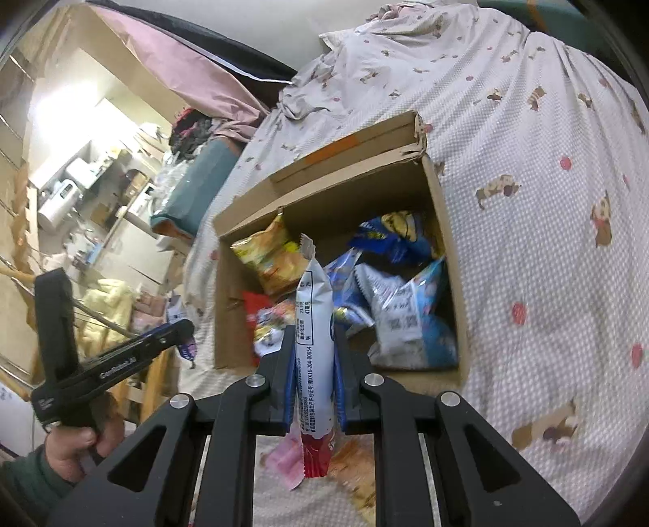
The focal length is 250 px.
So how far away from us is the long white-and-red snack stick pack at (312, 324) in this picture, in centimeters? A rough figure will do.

9 centimeters.

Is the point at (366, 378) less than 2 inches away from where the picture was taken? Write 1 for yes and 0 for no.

0

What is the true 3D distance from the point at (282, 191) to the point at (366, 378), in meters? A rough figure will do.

0.43 meters.

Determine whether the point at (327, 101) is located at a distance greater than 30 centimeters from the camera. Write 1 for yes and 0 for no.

1

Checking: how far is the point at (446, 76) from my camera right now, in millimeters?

407 millimeters.

